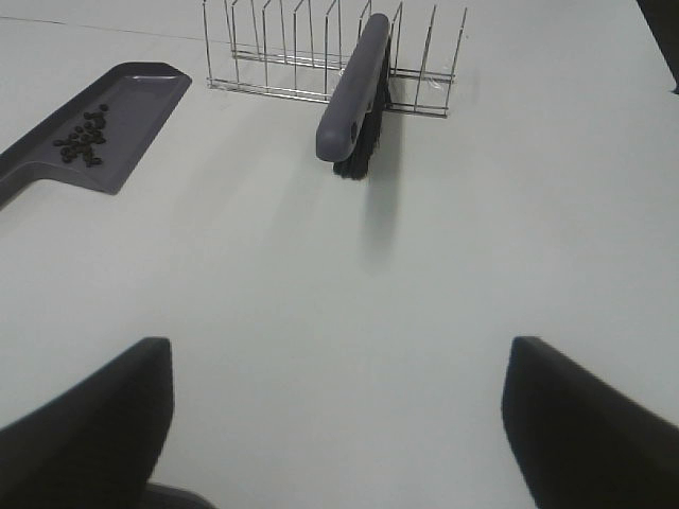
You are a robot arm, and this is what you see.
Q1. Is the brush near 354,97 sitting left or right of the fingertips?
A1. Hmm, right.

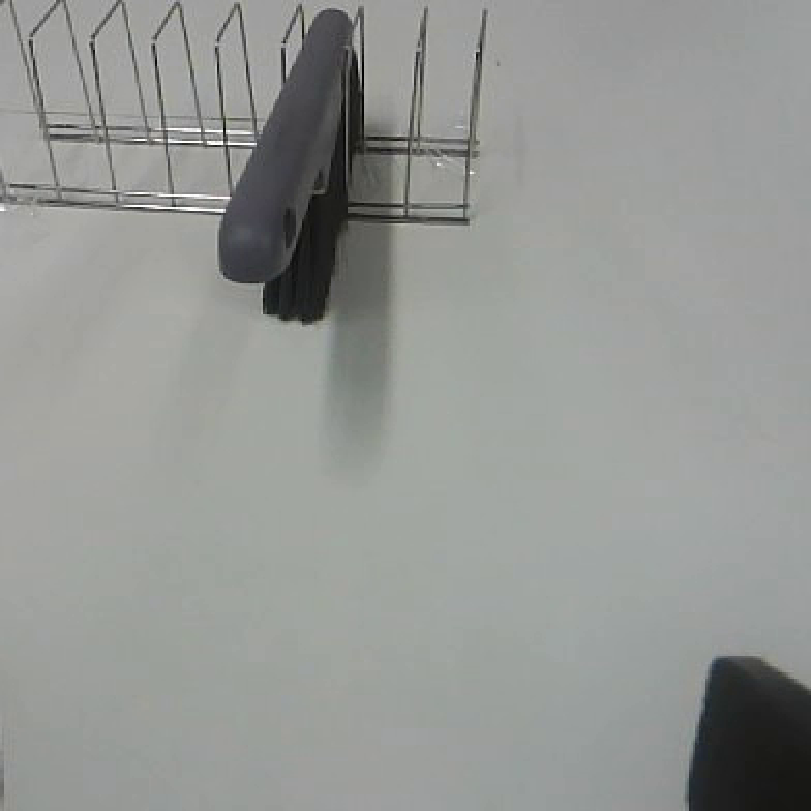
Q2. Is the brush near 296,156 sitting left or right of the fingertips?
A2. Hmm, left.

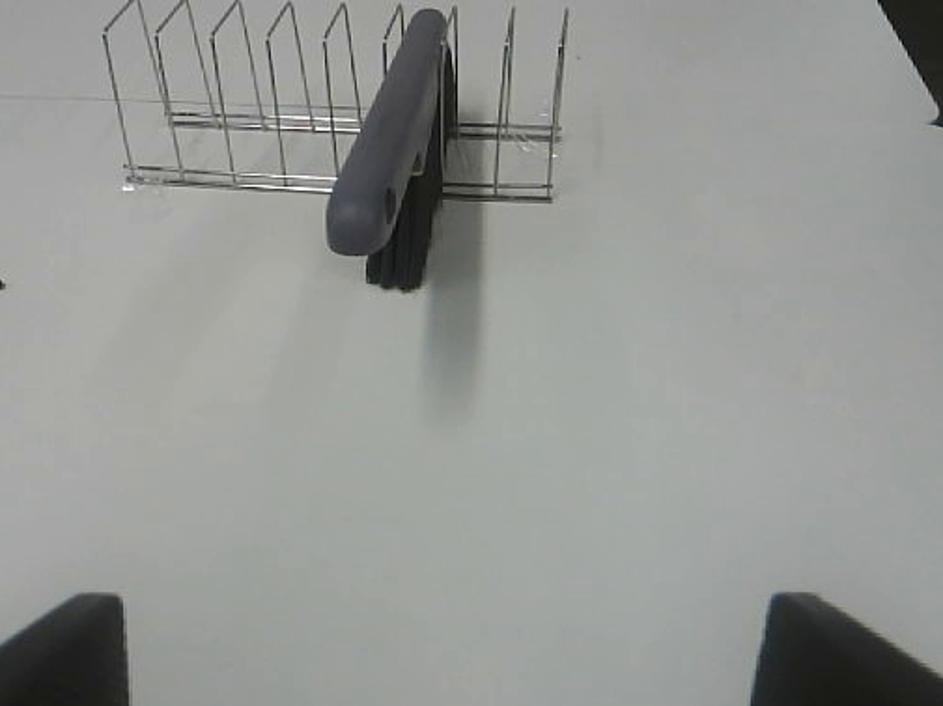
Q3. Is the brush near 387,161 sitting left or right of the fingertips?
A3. Hmm, left.

